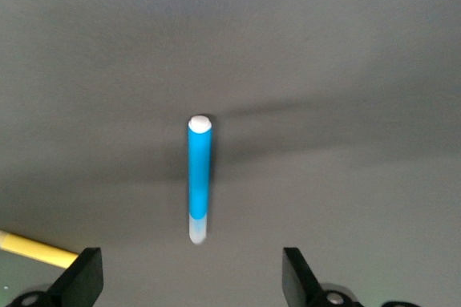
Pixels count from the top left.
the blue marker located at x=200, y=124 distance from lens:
8.0 inches
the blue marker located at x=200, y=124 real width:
0.6 inches
